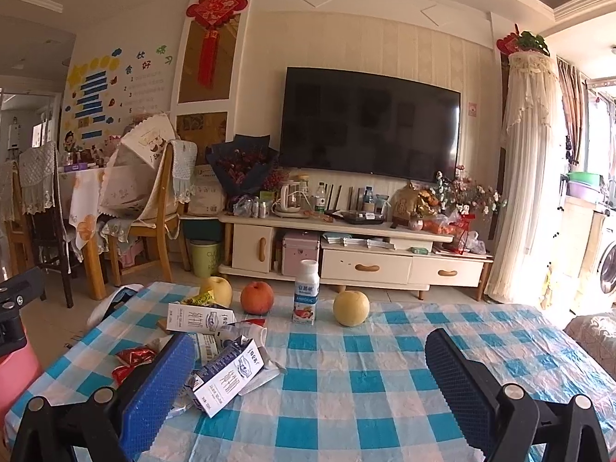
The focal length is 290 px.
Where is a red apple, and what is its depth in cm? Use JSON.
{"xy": [257, 297], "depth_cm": 61.6}
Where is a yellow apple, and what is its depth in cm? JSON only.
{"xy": [352, 303], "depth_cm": 59.6}
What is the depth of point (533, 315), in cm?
66.0
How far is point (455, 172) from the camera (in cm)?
177.7
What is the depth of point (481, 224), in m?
1.779
